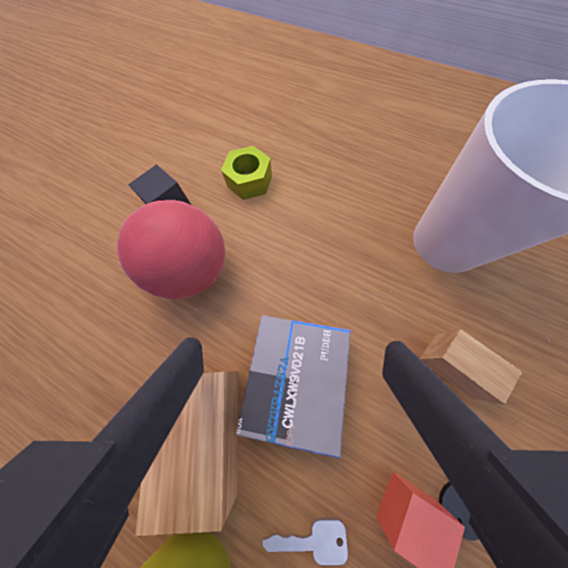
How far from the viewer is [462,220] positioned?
134 mm

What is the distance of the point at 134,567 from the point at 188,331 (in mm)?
133

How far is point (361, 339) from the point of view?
0.552 feet

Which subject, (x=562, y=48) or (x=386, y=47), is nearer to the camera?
(x=562, y=48)

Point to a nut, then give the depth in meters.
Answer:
[244, 165], 0.218 meters

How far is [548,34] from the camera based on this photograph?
0.292 m

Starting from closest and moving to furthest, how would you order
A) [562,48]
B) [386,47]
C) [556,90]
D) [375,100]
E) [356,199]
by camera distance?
[556,90], [356,199], [375,100], [562,48], [386,47]

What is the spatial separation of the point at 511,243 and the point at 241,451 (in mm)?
201

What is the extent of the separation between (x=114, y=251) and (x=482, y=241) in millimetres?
273

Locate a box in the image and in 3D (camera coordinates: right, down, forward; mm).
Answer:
[296,385], at (8, 61, 138)

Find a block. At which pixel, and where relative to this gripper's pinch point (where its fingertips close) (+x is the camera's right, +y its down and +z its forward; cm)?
[195, 464], offset (-5.0, 5.4, -0.1)

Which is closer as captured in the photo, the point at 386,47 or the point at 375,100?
the point at 375,100

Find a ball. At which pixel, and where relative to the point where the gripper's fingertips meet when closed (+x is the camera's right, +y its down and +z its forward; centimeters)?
(170, 250), offset (-6.8, -5.8, 1.0)

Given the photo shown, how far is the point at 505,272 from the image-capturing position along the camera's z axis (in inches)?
7.12

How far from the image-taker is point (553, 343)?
16.2cm

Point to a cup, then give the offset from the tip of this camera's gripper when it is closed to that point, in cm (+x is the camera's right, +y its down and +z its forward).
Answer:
[495, 190], offset (9.5, -8.3, -1.1)

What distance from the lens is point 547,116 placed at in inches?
4.98

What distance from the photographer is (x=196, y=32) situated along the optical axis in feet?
1.023

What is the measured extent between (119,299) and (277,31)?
0.386 m

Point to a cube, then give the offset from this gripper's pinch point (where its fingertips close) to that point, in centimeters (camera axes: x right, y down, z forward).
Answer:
[419,525], offset (6.1, 7.9, -0.7)

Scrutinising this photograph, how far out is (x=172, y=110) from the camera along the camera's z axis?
26.1 cm

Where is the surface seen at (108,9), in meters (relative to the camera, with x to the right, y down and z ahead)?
(-0.261, -0.406, 0.342)

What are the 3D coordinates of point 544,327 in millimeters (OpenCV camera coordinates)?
(187, 31, 166)
